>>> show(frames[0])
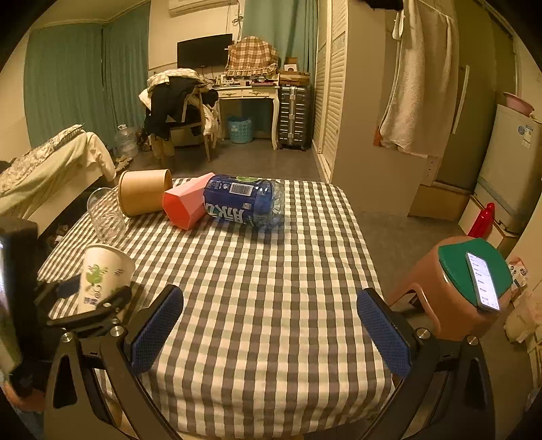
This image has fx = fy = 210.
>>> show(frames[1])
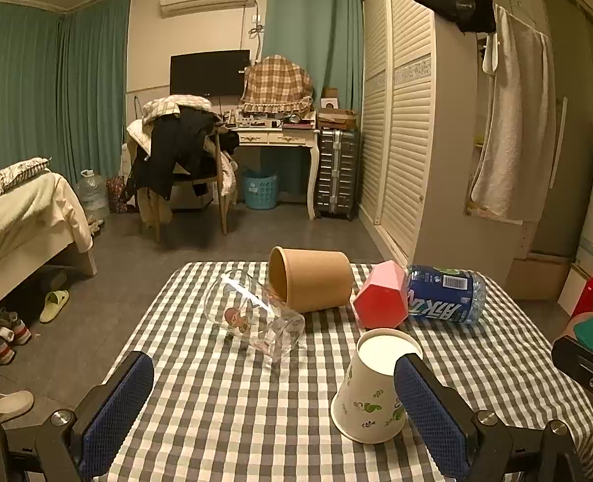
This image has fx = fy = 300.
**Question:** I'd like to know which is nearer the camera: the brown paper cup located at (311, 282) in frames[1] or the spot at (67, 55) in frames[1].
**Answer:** The brown paper cup located at (311, 282) in frames[1]

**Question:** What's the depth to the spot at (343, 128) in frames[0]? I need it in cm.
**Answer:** Roughly 93 cm

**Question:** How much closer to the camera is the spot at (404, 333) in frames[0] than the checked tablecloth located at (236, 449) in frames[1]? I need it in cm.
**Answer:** 13 cm

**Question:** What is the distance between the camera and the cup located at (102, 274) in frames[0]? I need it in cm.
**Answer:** Roughly 15 cm

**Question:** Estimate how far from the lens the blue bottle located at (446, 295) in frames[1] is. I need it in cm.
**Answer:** Roughly 34 cm

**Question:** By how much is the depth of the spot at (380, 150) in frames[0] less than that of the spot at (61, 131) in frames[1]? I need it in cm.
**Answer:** 151 cm

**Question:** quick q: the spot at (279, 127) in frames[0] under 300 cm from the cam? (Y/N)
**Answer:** Y

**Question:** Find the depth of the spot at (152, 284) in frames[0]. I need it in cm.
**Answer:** Roughly 22 cm

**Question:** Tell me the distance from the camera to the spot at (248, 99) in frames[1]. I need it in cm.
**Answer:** Roughly 225 cm

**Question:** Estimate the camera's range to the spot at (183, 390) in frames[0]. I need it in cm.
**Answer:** Roughly 13 cm

